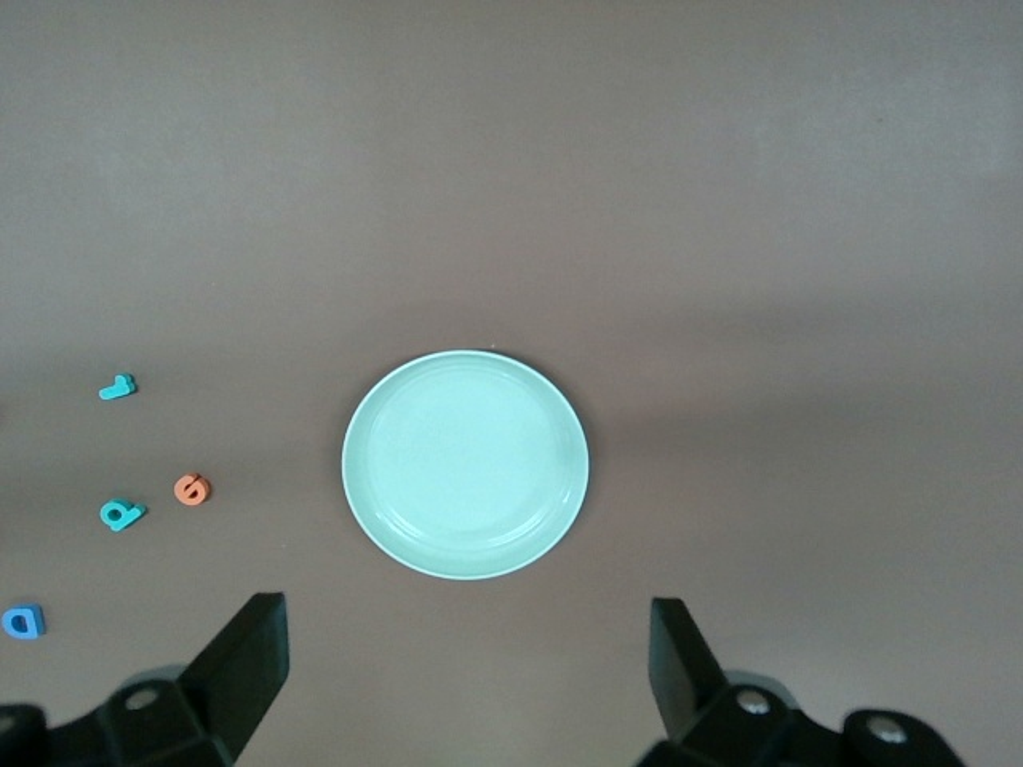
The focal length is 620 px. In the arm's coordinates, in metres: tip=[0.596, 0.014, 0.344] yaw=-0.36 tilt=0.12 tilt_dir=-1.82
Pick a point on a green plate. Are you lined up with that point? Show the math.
Green plate: pixel (465, 465)
Going straight down, the gripper lands at: (491, 364)
Error right in the picture ≈ -0.022 m
Error up in the picture ≈ -0.086 m
Picture right, in the arm's axes = (cos(yaw), sin(yaw)) = (cos(-0.36), sin(-0.36)) = (0.936, -0.352)
Picture up, in the arm's axes = (-sin(yaw), cos(yaw)) = (0.352, 0.936)
Move = error right × picture right + error up × picture up = -0.022 × (0.936, -0.352) + (-0.086) × (0.352, 0.936) = (-0.051, -0.073) m
New position = tip + move = (0.596, 0.014) + (-0.051, -0.073) = (0.545, -0.059) m
Length of the move = √((-0.051)² + (-0.073)²) = 0.089 m
Lined up (within 0.02 m)? 0.089 ≥ 0.02, so no
